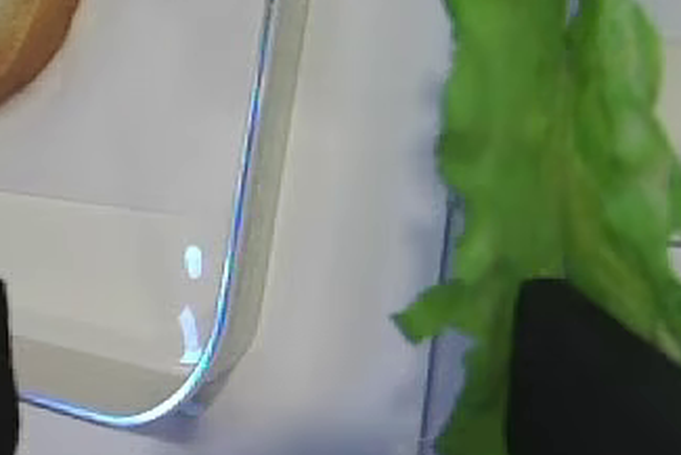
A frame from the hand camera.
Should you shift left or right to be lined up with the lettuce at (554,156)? Right, no doubt.
